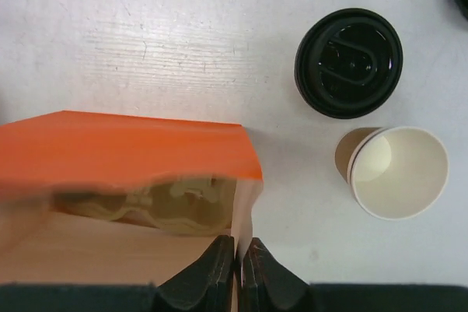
How far are the gripper fingertips from the unlidded cup? Answer in cm. 26.9 cm
The black lid at (x=349, y=54), relative to the gripper: left side or right side? right
Would the black lid at (x=349, y=54) remain out ahead of the end effector after it moves 34 cm forward? True or false? false
